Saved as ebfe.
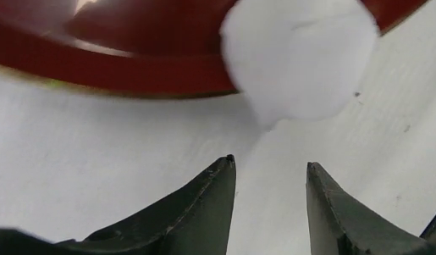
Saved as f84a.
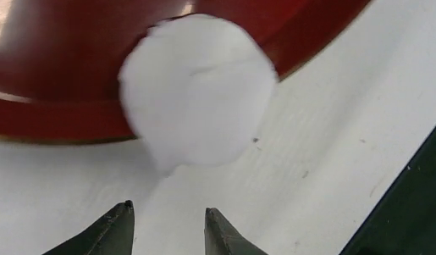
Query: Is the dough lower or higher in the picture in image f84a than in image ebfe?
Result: lower
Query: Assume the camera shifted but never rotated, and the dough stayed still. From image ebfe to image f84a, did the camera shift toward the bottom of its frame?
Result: no
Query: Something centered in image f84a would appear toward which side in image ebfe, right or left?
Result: right
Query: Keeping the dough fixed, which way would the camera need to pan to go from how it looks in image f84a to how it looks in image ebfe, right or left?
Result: left
